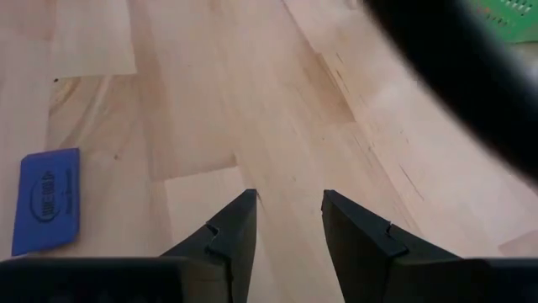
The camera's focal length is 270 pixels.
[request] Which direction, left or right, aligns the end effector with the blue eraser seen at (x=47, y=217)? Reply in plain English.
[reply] In the photo, the blue eraser seen at (x=47, y=217) is found to the left of the gripper.
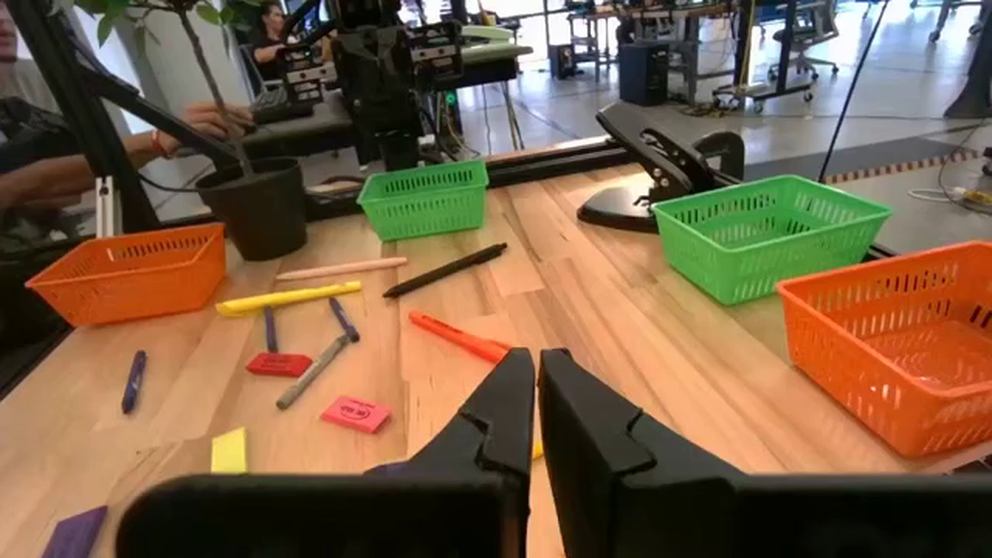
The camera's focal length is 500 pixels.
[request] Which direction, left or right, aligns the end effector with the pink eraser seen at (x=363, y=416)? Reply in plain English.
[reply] In the photo, the pink eraser seen at (x=363, y=416) is found to the left of the gripper.
